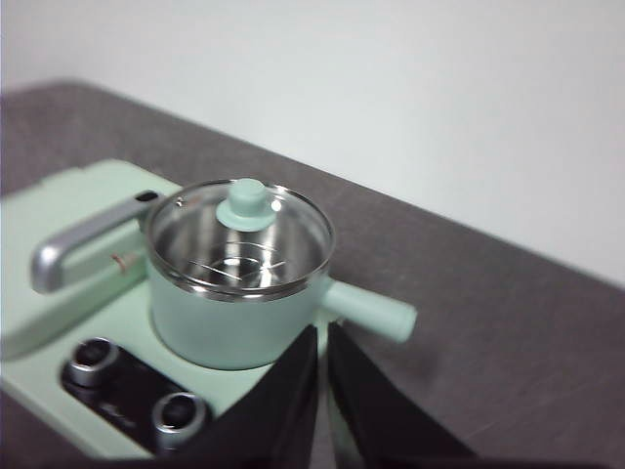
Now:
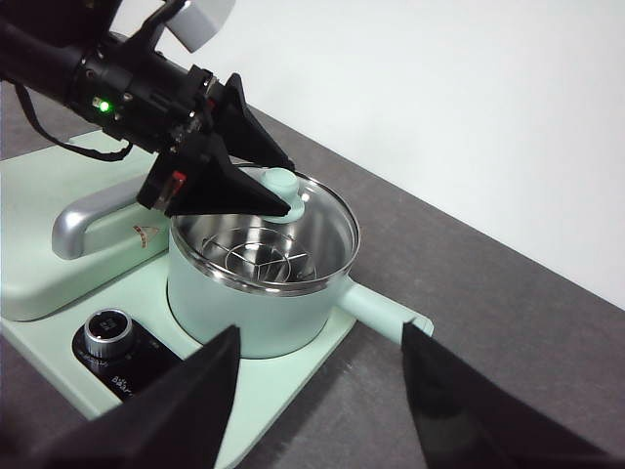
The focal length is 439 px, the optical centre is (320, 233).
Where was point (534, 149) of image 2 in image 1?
[497, 135]
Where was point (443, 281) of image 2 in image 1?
[427, 274]
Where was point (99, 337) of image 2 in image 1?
[84, 366]
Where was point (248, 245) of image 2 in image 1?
[227, 260]
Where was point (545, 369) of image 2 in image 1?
[536, 346]
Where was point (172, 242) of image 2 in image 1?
[150, 266]
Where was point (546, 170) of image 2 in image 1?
[511, 154]
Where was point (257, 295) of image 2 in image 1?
[240, 303]
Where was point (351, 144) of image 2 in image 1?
[321, 154]
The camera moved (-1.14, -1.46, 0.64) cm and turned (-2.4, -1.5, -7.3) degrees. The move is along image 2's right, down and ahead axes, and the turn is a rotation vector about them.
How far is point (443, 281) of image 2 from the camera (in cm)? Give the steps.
In image 1: (427, 274)
Lens distortion: small
Corrected for the turn = (427, 274) rotated by (2.4, 1.5, 7.3) degrees = (434, 270)
Parallax in y = 270 - 281 = -11 px
Pixels from centre = 270 - 233 = 37 px
Depth = (focal length * move down - pixels from centre * move ahead) / parallax = (439 * (-1.46) - 37 * 0.64) / (-11) = (-640.94 - 23.68) / (-11) = -664.62 / (-11) = 60.4 cm
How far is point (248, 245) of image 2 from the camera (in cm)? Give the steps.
In image 1: (227, 260)
Lens distortion: small
Corrected for the turn = (227, 260) rotated by (2.4, 1.5, 7.3) degrees = (238, 230)
Parallax in y = 230 - 245 = -15 px
Pixels from centre = 230 - 233 = -3 px
Depth = (focal length * move down - pixels from centre * move ahead) / parallax = (439 * (-1.46) - (-3) * 0.64) / (-15) = (-640.94 - (-1.92)) / (-15) = -639.02 / (-15) = 42.6 cm
